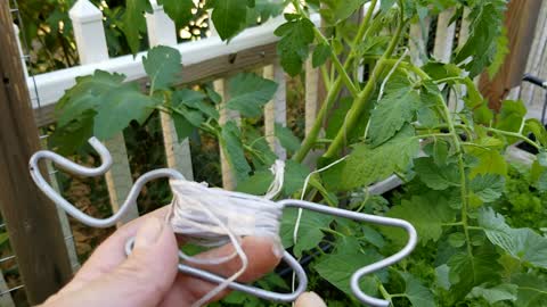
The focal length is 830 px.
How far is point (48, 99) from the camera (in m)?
1.03
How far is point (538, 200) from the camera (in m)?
1.53
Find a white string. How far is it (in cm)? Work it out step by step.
Pixel: (300, 209)
Edge pixels: (293, 305), (335, 160)
Apparent span = √((335 - 293)² + (305 - 160)²) = 151 px
Real span ≈ 12.3 cm
Depth = focal length × real span / apparent span = 830 × 12.3 / 151 = 67.6 cm
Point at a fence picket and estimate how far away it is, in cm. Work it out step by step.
Pixel: (63, 217)
Edge pixels: (43, 140), (75, 271)
Apparent span = √((75 - 43)² + (271 - 140)²) = 135 px
Real span ≈ 19.6 cm
Depth = focal length × real span / apparent span = 830 × 19.6 / 135 = 120.5 cm
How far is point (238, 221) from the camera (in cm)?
63.2
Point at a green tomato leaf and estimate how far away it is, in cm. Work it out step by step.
Pixel: (373, 162)
Edge pixels: (326, 183), (417, 141)
Apparent span = √((417 - 326)² + (183 - 141)²) = 100 px
Real span ≈ 10.0 cm
Depth = focal length × real span / apparent span = 830 × 10.0 / 100 = 83.0 cm
